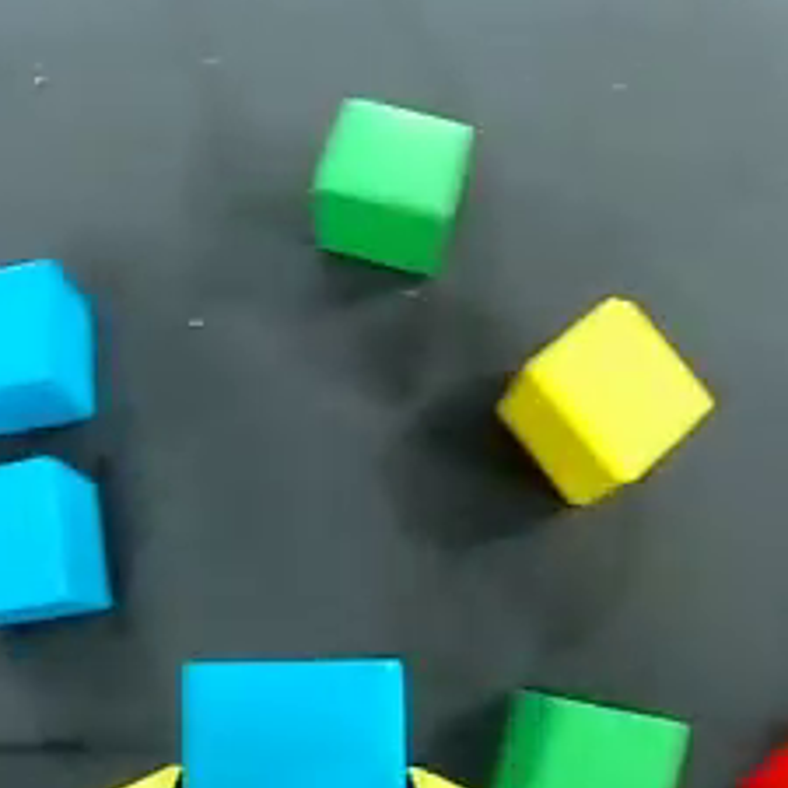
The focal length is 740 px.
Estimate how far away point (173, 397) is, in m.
0.178
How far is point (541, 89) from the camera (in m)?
0.192
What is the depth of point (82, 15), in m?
0.208
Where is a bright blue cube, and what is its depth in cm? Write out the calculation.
Pixel: (292, 768)
Edges: (183, 770), (408, 770)
Span in pixels = 408 − 183 = 225 px
Real span ≈ 3.2 cm
Distance from the camera = focal length × real span / span in pixels = 740 × 3.2 / 225 = 10.5 cm
